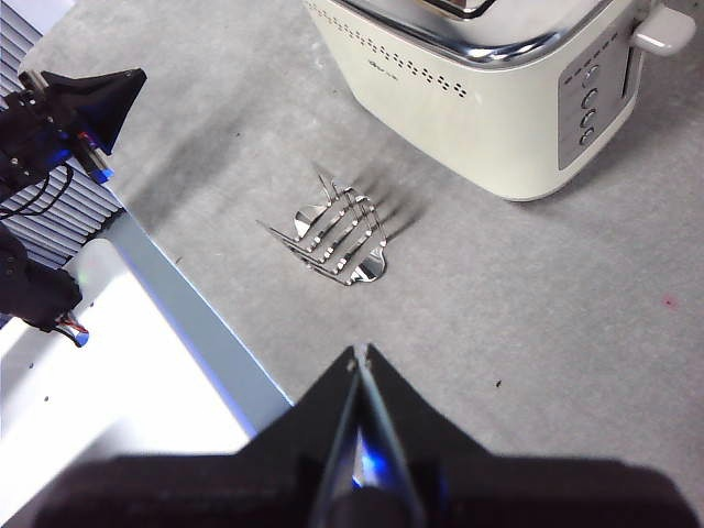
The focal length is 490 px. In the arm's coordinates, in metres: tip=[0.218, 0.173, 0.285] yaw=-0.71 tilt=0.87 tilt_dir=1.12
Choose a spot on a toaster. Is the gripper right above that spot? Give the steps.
Toaster: pixel (509, 90)
Going straight down, the gripper lands at: (468, 466)
Gap right in the image ≈ 0.056 m
Gap up in the image ≈ 0.187 m
Image right, in the arm's axes = (cos(yaw), sin(yaw)) = (cos(-0.71), sin(-0.71)) = (0.758, -0.652)
Image up, in the arm's axes = (-sin(yaw), cos(yaw)) = (0.652, 0.758)
Move = gap right · image right + gap up · image up = 0.056 · (0.758, -0.652) + 0.187 · (0.652, 0.758) = (0.164, 0.105) m
Goal = tip + move = (0.218, 0.173) + (0.164, 0.105) = (0.382, 0.278) m
Distance to move = √(0.164² + 0.105²) = 0.195 m
Lined up (within 0.02 m)? 0.195 ≥ 0.02, so no
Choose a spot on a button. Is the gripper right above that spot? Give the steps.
Button: pixel (590, 99)
Going straight down, the gripper lands at: (468, 466)
Gap right in the image ≈ 0.106 m
Gap up in the image ≈ 0.208 m
Image right, in the arm's axes = (cos(yaw), sin(yaw)) = (cos(-0.71), sin(-0.71)) = (0.758, -0.652)
Image up, in the arm's axes = (-sin(yaw), cos(yaw)) = (0.652, 0.758)
Move = gap right · image right + gap up · image up = 0.106 · (0.758, -0.652) + 0.208 · (0.652, 0.758) = (0.216, 0.089) m
Goal = tip + move = (0.218, 0.173) + (0.216, 0.089) = (0.434, 0.262) m
Distance to move = √(0.216² + 0.089²) = 0.234 m
Lined up (within 0.02 m)? 0.234 ≥ 0.02, so no
